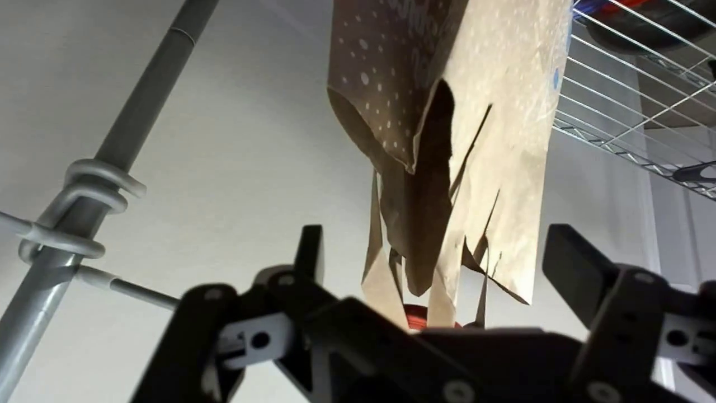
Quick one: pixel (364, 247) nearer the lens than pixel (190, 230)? no
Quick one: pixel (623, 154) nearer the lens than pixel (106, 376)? no
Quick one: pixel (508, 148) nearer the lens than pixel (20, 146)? yes
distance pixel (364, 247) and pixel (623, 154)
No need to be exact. 0.51m
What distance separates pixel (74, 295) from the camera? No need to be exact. 0.43m
